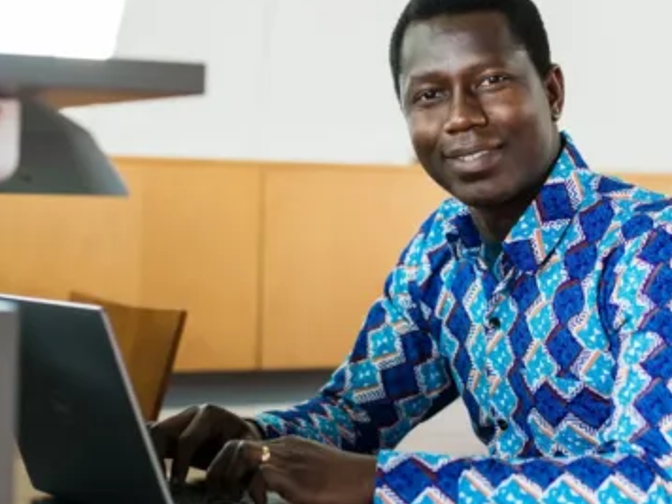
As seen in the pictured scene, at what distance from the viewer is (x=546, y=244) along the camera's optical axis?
67.0 inches

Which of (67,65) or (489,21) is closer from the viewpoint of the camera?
(67,65)

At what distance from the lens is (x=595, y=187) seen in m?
1.72

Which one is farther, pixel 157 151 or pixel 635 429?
pixel 157 151

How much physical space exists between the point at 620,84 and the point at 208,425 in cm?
291

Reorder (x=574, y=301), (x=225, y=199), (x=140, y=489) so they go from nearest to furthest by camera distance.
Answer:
(x=140, y=489) < (x=574, y=301) < (x=225, y=199)

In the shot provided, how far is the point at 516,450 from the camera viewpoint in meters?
1.77

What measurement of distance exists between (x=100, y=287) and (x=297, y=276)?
442 millimetres

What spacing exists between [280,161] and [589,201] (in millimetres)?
1797

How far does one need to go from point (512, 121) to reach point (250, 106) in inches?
82.5

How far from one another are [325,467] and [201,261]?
1989 millimetres

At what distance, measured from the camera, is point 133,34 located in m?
3.62

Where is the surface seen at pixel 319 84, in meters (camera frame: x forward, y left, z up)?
(3.86, 0.04, 0.42)

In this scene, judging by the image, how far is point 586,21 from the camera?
4215 millimetres

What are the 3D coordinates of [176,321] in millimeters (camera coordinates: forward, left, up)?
(2386, 249, -109)

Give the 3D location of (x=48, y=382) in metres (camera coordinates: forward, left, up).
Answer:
(1.25, 0.24, -0.11)

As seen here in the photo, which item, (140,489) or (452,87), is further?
(452,87)

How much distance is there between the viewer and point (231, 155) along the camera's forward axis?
3.79 m

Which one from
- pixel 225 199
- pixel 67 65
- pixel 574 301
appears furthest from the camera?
pixel 225 199

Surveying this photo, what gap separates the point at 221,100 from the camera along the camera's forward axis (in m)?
3.76

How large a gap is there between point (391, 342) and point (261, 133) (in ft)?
6.47

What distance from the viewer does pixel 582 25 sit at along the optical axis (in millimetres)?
4211

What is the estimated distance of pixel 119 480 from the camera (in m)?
1.24
